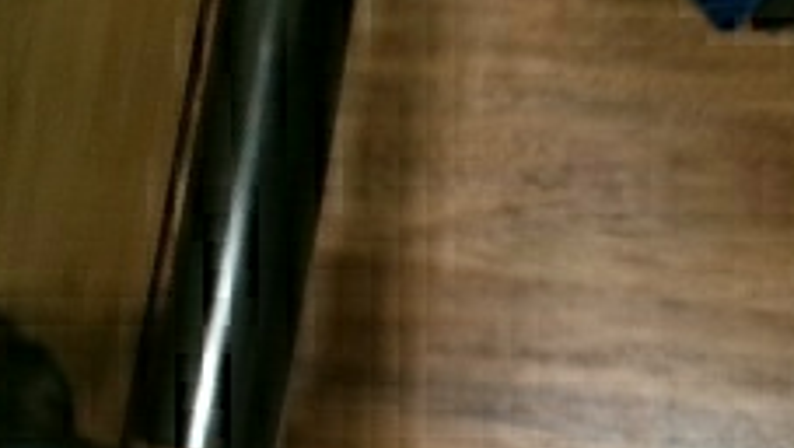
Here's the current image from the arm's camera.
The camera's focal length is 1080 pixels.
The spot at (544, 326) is 0.0 cm above the work surface.
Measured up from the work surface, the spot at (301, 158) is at 6.7 cm.
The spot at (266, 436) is 6.6 cm above the work surface.
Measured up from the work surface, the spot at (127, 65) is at 3.1 cm.
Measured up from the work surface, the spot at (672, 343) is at 0.0 cm.
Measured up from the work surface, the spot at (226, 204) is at 7.1 cm.
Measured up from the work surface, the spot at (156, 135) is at 1.7 cm.
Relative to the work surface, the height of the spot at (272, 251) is 6.8 cm.
